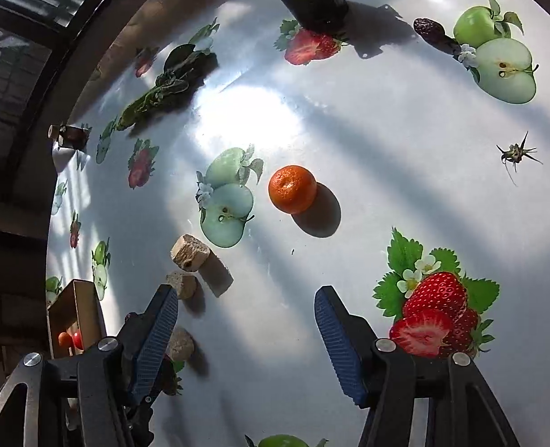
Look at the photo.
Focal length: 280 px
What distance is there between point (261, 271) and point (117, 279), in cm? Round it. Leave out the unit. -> 23
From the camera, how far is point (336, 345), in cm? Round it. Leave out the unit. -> 9
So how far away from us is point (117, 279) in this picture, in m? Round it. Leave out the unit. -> 0.32
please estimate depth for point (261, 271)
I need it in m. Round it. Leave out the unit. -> 0.21
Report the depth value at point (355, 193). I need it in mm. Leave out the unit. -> 181
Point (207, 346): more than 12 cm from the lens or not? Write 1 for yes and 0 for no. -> 1
